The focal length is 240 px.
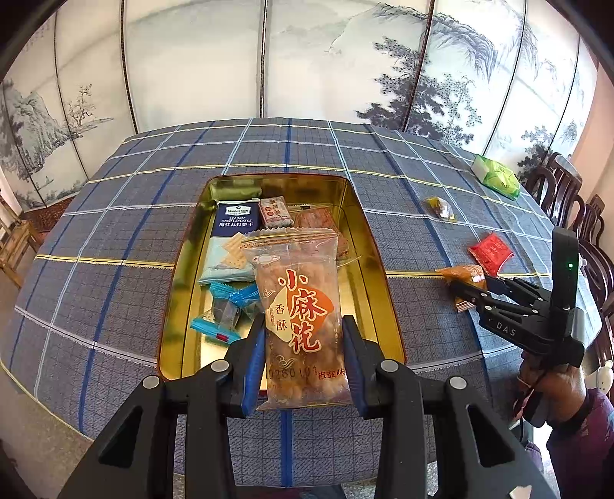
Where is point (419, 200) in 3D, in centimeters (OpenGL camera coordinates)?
(19.2, 10.3, -35.6)

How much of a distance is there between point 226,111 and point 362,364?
2.739ft

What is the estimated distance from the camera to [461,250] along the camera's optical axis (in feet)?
0.96

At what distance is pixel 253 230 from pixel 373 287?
141 mm

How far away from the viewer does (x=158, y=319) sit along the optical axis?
0.20 meters

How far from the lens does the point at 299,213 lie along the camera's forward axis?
28.3cm

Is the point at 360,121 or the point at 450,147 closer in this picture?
the point at 450,147

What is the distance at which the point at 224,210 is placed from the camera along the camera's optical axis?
27.0cm

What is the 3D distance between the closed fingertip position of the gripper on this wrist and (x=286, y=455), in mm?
117

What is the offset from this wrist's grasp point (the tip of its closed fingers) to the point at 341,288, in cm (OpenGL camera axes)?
(3.7, 0.7, -10.8)

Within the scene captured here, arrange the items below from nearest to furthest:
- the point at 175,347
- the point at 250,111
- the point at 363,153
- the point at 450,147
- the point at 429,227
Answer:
the point at 175,347 → the point at 429,227 → the point at 363,153 → the point at 450,147 → the point at 250,111

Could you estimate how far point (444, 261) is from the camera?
0.902 feet

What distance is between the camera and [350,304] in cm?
22.8

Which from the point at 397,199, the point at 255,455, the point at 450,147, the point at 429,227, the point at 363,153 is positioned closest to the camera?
the point at 255,455

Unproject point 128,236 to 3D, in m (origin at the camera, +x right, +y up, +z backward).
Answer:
(-0.243, 0.034, -0.258)

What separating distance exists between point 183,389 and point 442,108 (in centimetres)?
99.4

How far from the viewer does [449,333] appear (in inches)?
8.36

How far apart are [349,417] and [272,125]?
1.963 feet

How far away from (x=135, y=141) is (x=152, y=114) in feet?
0.78

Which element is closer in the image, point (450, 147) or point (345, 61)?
point (345, 61)

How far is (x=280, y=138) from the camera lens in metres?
0.46

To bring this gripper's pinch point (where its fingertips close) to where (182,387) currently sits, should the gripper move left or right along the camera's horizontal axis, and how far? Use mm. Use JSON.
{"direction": "left", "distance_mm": 45}

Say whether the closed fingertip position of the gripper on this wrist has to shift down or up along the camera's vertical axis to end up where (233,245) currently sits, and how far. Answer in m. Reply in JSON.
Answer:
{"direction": "up", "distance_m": 0.051}

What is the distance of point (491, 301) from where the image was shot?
0.568 feet

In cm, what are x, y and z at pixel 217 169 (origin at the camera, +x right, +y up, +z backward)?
(-15.2, 15.7, -36.6)

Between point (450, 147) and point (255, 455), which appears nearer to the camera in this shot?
point (255, 455)

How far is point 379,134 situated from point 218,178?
46.9 cm
